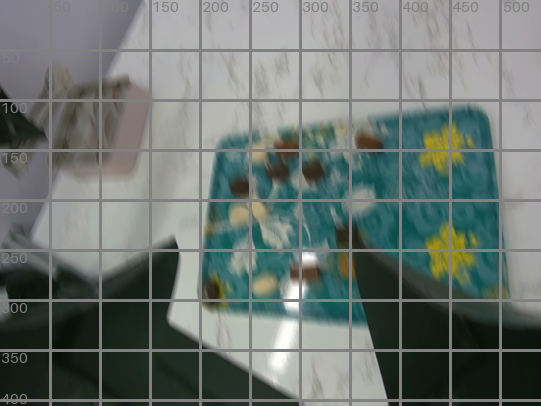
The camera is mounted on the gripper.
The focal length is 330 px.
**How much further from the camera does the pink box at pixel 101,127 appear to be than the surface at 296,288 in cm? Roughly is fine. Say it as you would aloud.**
twenty-one centimetres

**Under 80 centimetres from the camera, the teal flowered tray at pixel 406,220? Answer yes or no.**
yes

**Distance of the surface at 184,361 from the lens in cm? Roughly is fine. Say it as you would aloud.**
forty-seven centimetres

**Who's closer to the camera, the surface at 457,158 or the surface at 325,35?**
the surface at 457,158

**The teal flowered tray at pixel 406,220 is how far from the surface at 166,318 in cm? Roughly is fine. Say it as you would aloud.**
thirty-four centimetres

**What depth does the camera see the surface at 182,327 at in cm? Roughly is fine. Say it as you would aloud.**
forty-nine centimetres

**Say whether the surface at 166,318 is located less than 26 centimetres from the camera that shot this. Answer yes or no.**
yes

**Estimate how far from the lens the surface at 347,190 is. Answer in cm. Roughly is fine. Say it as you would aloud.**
forty-four centimetres

